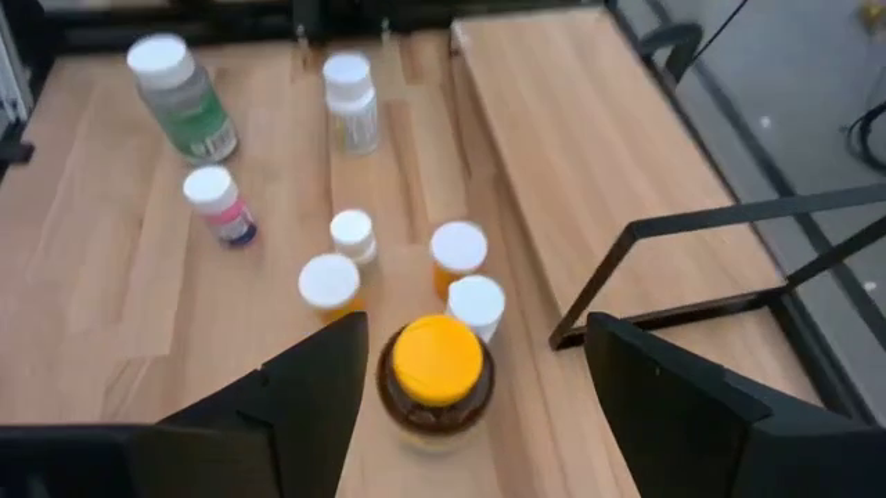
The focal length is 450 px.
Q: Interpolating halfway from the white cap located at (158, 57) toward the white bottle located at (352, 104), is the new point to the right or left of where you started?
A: right
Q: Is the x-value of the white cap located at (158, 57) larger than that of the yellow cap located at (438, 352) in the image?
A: no
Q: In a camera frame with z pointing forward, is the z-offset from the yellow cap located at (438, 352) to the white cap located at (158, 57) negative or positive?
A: positive
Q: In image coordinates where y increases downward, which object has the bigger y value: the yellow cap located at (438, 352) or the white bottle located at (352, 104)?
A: the yellow cap
